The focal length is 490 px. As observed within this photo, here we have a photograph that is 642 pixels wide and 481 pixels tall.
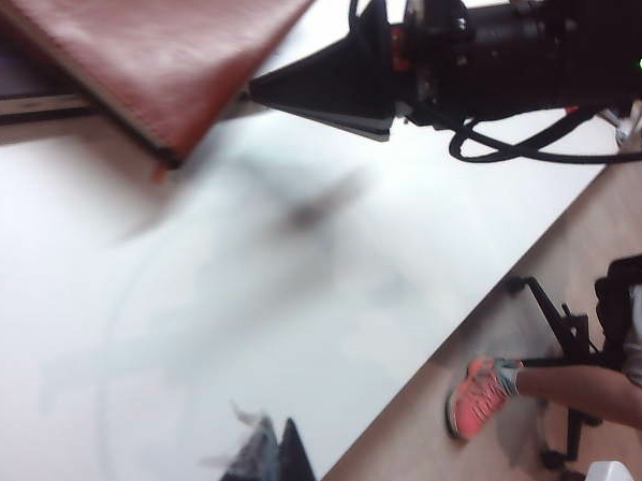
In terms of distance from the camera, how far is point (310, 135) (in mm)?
359

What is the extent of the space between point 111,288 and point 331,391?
141 mm

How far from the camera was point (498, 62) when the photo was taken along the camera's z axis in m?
0.23

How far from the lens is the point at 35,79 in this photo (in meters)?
0.22

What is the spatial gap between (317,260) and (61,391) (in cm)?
16.5

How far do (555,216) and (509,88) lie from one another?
1.272 ft

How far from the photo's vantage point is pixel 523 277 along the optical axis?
183.3 cm

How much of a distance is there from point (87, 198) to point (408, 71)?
16.8 cm

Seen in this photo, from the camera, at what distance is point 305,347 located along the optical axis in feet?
0.97

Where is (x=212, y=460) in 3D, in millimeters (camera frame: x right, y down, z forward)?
(-53, 107, 240)

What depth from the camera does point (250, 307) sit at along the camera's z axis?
0.28 m

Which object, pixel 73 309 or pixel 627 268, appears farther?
pixel 627 268

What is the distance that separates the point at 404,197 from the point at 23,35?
0.925 ft

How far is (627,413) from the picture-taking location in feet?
3.72

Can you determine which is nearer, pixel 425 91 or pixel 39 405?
pixel 39 405

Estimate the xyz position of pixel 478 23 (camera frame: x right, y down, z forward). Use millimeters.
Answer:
(74, -102, 229)

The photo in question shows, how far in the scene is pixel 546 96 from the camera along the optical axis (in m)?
0.24

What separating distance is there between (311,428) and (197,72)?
206mm

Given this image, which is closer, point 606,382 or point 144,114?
point 144,114

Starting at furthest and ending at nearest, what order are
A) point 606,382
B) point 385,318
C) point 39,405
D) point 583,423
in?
1. point 583,423
2. point 606,382
3. point 385,318
4. point 39,405

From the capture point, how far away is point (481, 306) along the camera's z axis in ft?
5.52

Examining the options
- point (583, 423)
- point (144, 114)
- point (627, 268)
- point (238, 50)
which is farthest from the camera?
point (583, 423)

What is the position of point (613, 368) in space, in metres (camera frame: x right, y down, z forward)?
(0.799, 0.351, 1.335)
